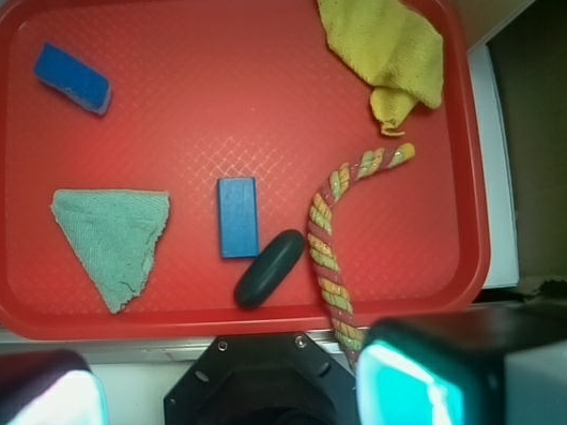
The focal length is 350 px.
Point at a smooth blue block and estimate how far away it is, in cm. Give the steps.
Position in the image: (239, 216)
Edge pixels: (236, 176), (240, 258)
Size in pixels = √((240 - 236)² + (258 - 176)²) = 82 px
Physical size ≈ 6.4 cm
Depth = focal length × physical size / size in pixels = 350 × 6.4 / 82 = 27.3 cm
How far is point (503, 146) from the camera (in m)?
0.304
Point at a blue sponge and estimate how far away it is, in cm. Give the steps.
Position in the image: (71, 78)
Edge pixels: (64, 93), (84, 63)
Size in pixels = √((84 - 64)² + (93 - 63)²) = 36 px
Physical size ≈ 2.9 cm
Depth = focal length × physical size / size in pixels = 350 × 2.9 / 36 = 28.2 cm
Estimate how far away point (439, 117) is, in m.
0.296
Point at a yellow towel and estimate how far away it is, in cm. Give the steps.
Position in the image: (380, 42)
Edge pixels: (348, 67), (427, 19)
Size in pixels = √((427 - 348)² + (67 - 19)²) = 92 px
Physical size ≈ 7.1 cm
Depth = focal length × physical size / size in pixels = 350 × 7.1 / 92 = 27.0 cm
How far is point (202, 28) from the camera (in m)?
0.296
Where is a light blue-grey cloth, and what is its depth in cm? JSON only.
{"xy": [115, 242], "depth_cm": 27.5}
